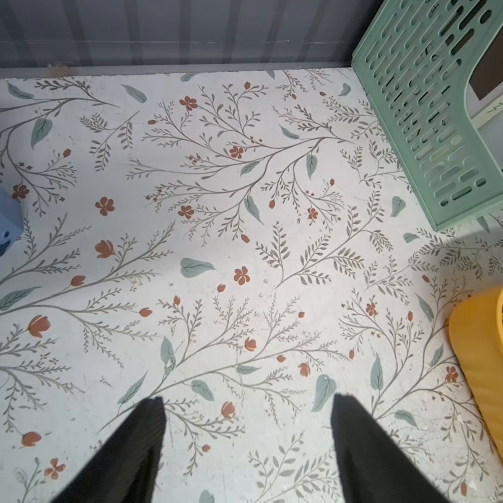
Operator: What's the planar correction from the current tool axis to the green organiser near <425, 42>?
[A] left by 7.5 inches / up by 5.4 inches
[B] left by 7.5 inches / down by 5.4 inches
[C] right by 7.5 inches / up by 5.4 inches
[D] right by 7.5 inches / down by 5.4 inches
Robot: [C]
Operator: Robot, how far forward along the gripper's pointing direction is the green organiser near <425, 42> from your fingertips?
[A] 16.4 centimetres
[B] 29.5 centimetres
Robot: [B]
